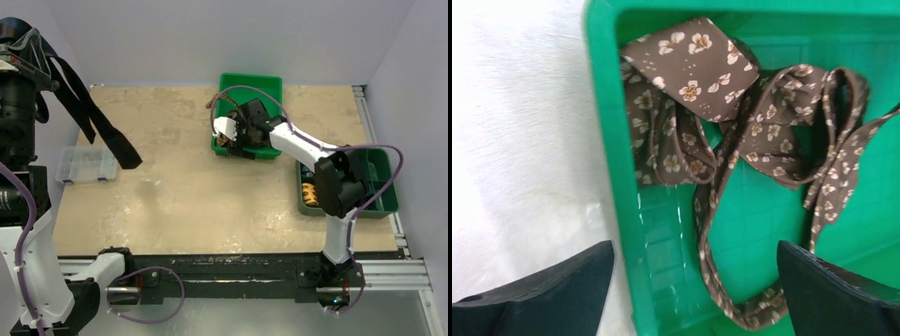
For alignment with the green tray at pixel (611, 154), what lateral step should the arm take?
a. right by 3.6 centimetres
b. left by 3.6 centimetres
b
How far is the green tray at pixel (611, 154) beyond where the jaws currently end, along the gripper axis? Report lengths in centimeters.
1.8 centimetres
